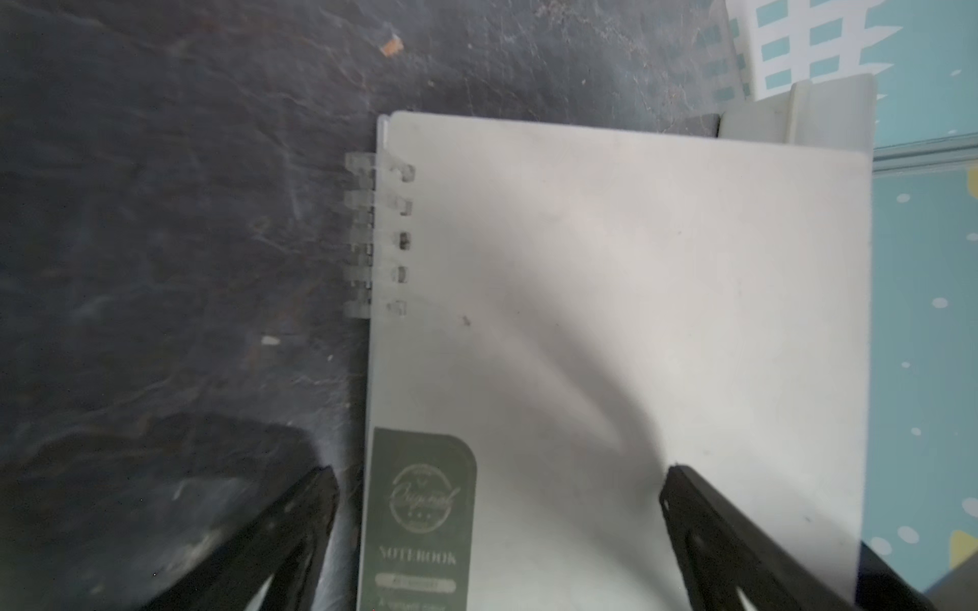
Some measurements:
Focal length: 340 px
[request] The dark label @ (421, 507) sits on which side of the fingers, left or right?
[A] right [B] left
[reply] B
